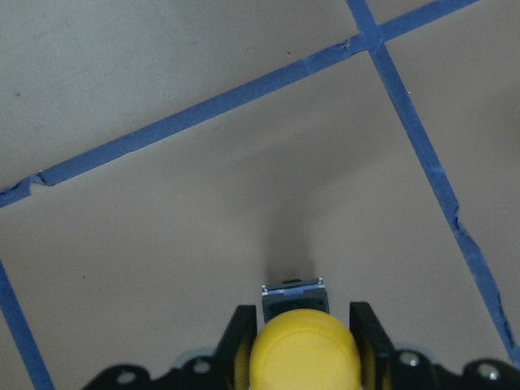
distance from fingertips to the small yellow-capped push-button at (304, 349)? Estimated at 2.0 cm.
